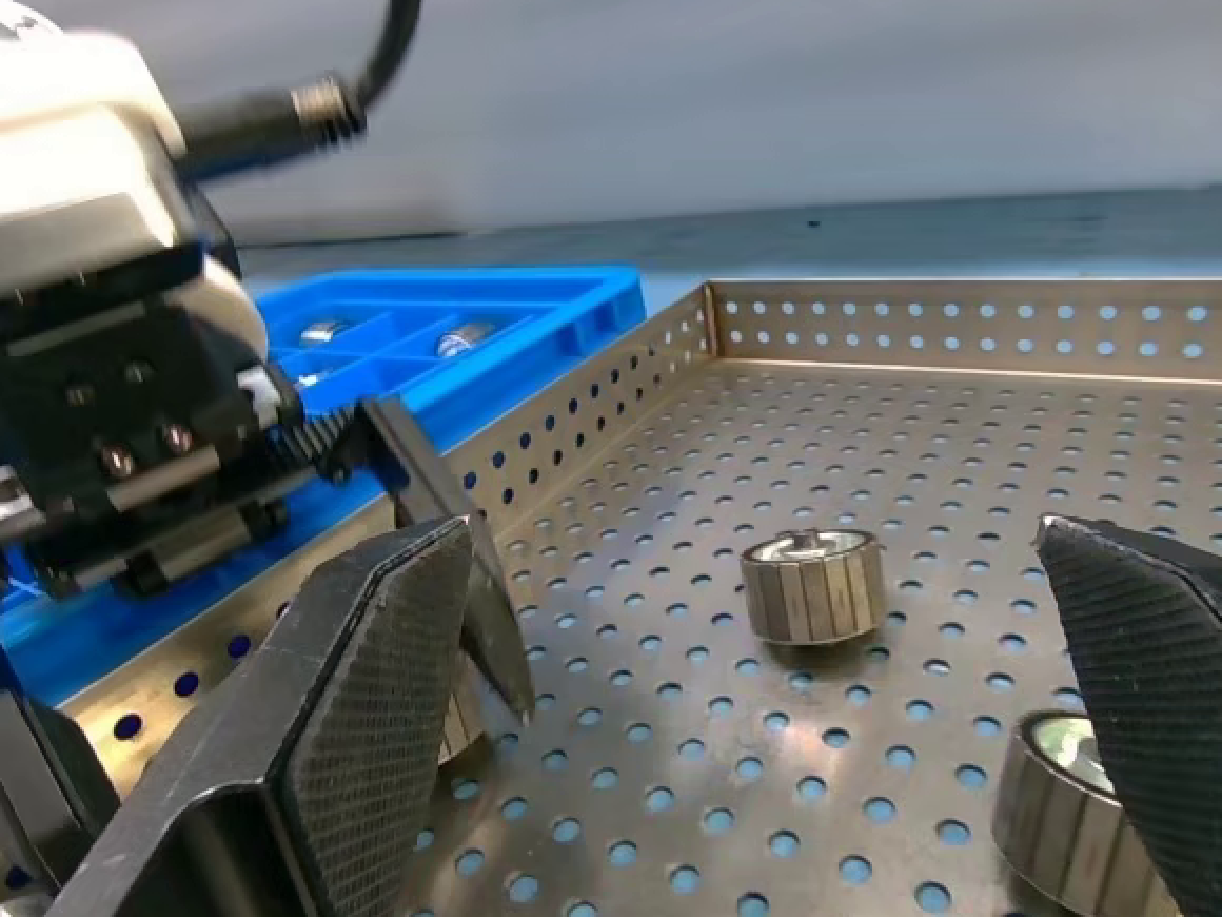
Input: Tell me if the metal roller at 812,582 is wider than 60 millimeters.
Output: Nope.
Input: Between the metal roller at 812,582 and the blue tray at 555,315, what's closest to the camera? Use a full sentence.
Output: Comparing how far the metal roller at 812,582 and the blue tray at 555,315 are from the camera, the nearer is the metal roller.
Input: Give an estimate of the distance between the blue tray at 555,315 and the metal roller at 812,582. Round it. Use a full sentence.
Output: From the blue tray at 555,315 to the metal roller at 812,582 it is 17 centimeters.
